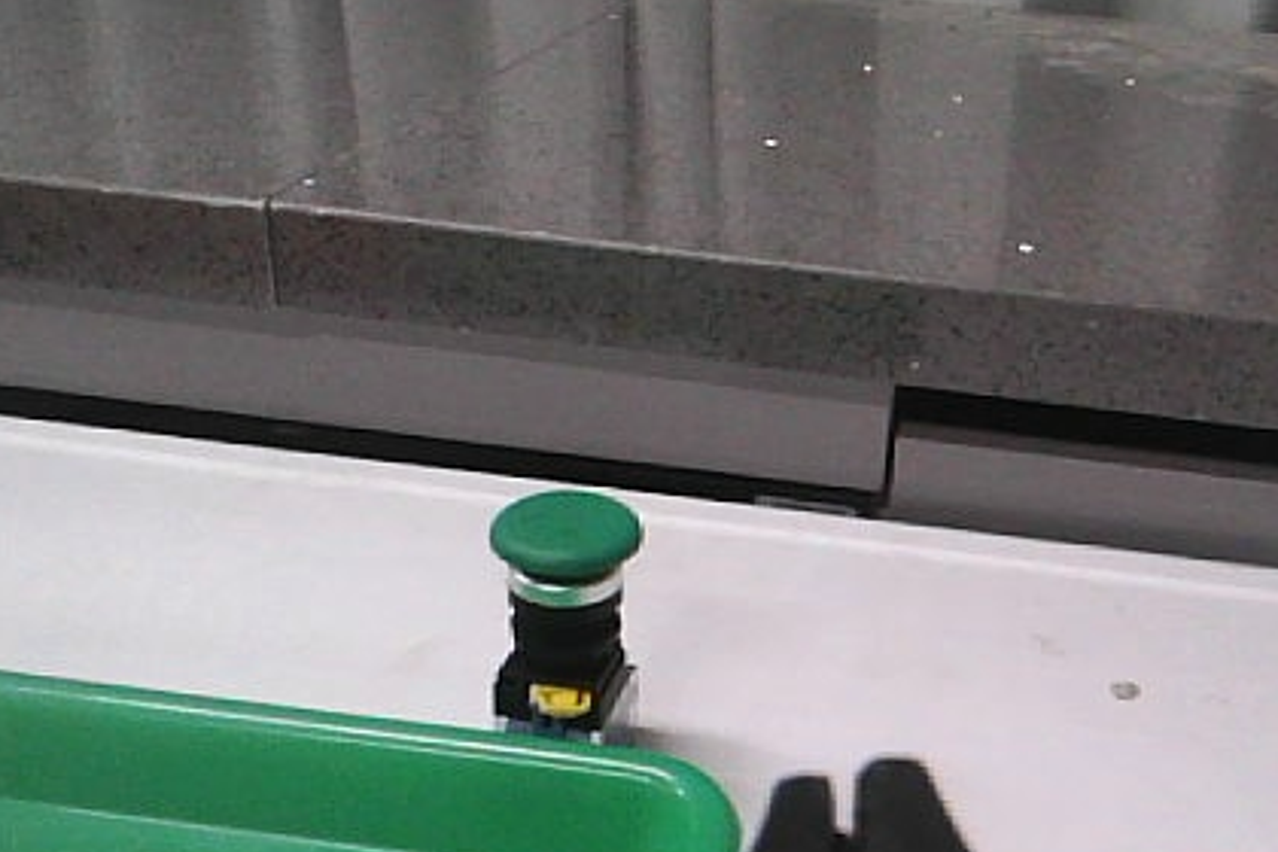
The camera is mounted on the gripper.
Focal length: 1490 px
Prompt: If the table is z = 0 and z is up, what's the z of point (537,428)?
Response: Approx. 1.6 cm.

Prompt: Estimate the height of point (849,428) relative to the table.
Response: Approx. 3.1 cm.

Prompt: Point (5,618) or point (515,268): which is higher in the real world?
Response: Point (515,268).

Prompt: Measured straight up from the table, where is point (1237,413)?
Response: Approx. 6.2 cm.

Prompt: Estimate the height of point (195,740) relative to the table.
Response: Approx. 2.2 cm.

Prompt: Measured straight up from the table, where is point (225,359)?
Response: Approx. 3.1 cm.

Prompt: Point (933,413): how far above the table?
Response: Approx. 4.0 cm.

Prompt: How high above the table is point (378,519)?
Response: Approx. 0.0 cm.

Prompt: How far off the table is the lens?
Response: Approx. 26.7 cm.

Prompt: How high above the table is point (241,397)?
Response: Approx. 1.5 cm.

